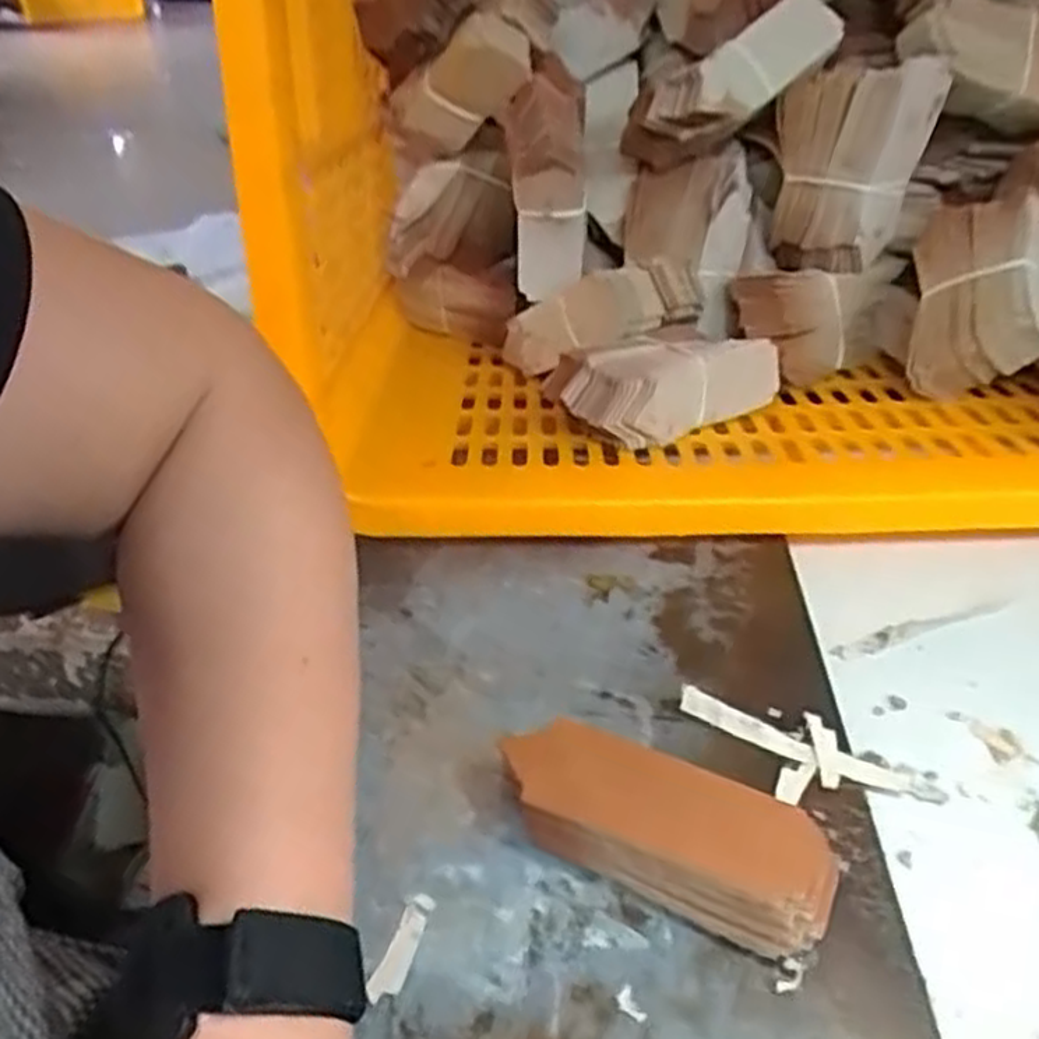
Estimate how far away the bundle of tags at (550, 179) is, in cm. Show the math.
Endpoints: (545, 55), (552, 294)
Physical span ≈ 13.7 cm
Span in the image = √((552 − 545)² + (294 − 55)²) = 239 px
Focal length ≈ 970 px
Distance = focal length × physical span ÷ span in the image = 970 × 13.7 ÷ 239 = 55.6 cm
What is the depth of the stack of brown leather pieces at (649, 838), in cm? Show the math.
Endpoints: (500, 753), (833, 901)
Physical span ≈ 12.9 cm
Span in the image = √((833 − 500)² + (901 − 753)²) = 364 px
Distance = focal length × physical span ÷ span in the image = 970 × 12.9 ÷ 364 = 34.4 cm
